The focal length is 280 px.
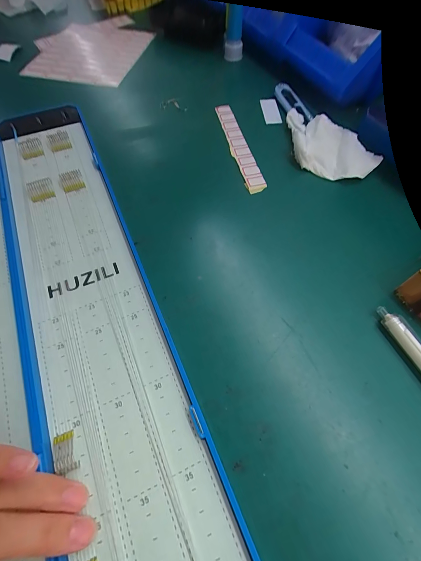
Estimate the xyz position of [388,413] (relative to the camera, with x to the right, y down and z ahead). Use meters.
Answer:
(0.111, 0.082, 0.172)

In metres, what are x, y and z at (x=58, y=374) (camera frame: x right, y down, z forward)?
(-0.098, 0.061, 0.179)

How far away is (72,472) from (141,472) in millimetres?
37

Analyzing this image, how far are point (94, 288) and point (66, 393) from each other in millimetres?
73

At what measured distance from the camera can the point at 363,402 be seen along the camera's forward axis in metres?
0.17

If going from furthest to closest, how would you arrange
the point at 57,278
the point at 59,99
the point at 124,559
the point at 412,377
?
the point at 59,99 → the point at 57,278 → the point at 412,377 → the point at 124,559

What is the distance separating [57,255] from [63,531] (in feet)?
0.57

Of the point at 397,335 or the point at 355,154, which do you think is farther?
the point at 355,154

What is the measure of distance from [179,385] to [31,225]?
188 mm

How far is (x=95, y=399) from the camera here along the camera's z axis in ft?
0.56

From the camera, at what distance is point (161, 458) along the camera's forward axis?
15.6 cm

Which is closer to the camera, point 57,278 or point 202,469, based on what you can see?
point 202,469

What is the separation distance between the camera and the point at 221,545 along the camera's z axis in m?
0.14

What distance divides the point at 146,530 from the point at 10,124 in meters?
0.38

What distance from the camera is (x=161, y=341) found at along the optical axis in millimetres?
189

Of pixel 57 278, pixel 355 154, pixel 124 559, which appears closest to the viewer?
pixel 124 559

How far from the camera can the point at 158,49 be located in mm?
389

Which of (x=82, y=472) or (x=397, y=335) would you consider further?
(x=397, y=335)

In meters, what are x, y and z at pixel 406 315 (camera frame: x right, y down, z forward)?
(0.142, 0.026, 0.202)

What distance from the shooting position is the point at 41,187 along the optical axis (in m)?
0.26

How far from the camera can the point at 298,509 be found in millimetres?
149

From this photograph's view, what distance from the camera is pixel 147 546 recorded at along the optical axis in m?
0.14

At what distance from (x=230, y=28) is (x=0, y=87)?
0.37 meters
